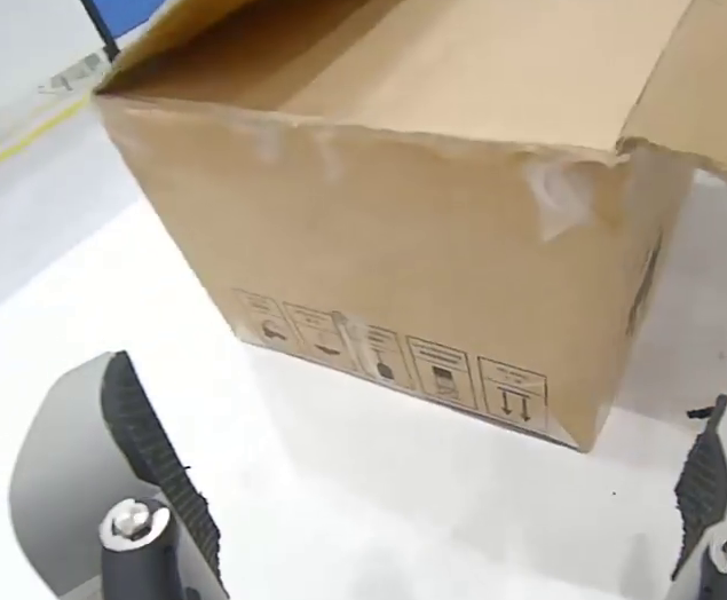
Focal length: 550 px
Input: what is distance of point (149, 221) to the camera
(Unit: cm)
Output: It's about 52.7 cm away.
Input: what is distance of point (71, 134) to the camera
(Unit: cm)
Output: It's about 252.7 cm away.
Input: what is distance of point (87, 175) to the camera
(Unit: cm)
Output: It's about 221.1 cm away.
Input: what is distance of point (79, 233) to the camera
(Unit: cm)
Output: It's about 193.3 cm away.
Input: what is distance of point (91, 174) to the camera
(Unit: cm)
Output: It's about 221.9 cm away.
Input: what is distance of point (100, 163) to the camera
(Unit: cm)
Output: It's about 226.7 cm away.
